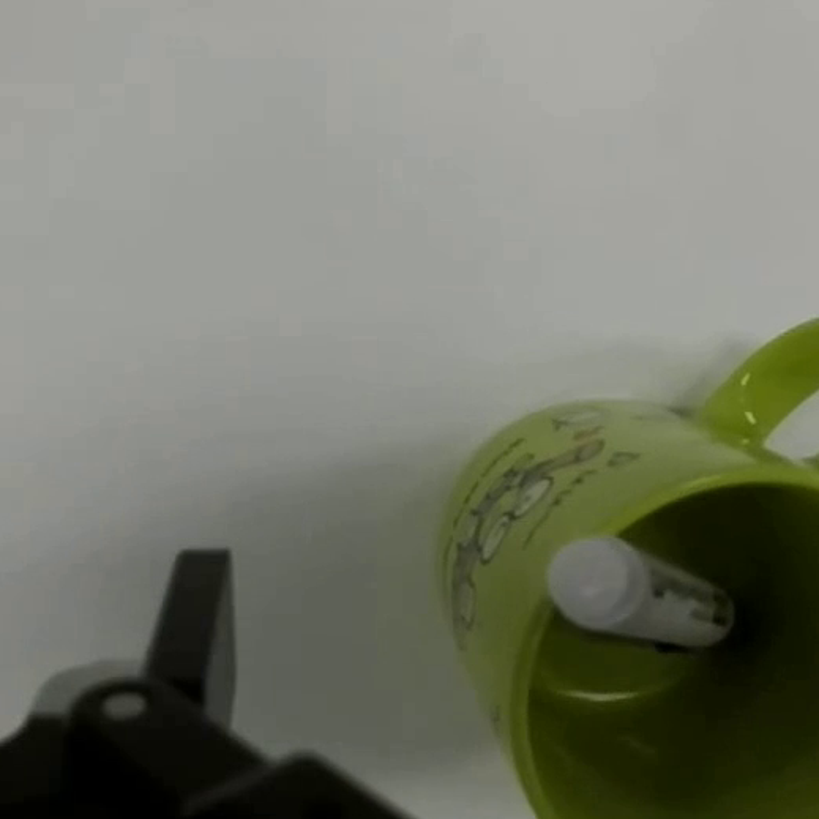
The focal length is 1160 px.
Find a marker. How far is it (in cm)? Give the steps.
Pixel: (632, 597)
Opposite edges: (619, 636), (658, 559)
Size in pixels = √((658 − 619)² + (636 − 559)²) = 86 px
Real size ≈ 1.4 cm
Distance from the camera = focal length × real size / size in pixels = 1160 × 1.4 / 86 = 18.9 cm
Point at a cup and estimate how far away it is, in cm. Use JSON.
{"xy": [709, 744], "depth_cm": 26.9}
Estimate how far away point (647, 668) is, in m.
0.29
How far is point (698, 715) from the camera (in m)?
0.28
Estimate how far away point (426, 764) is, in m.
0.31
